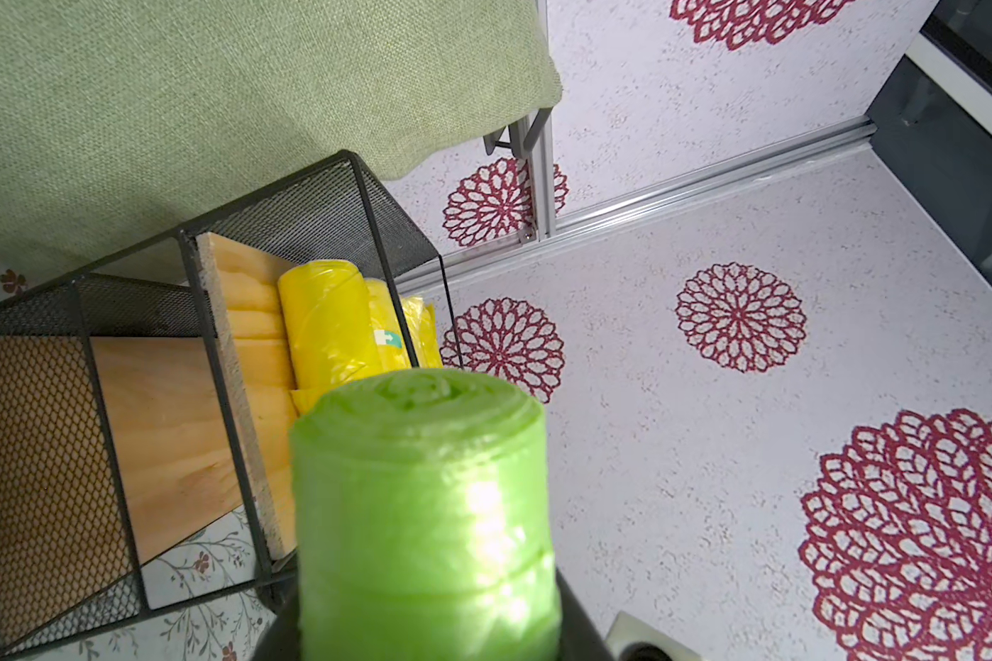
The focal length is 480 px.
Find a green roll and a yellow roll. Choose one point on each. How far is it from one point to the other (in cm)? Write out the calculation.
Green roll: pixel (431, 605), depth ≈ 6.3 cm
Yellow roll: pixel (322, 291), depth ≈ 26.8 cm
Offset in the image plane ≈ 8.1 cm
Depth offset = 26.8 - 6.3 = 20.5 cm
Straight-line distance = √(offset in the image plane² + depth offset²) = √(8.1² + 20.5²) = 22.0 cm
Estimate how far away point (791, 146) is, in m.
0.77
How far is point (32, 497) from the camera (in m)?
0.25
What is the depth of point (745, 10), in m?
0.56
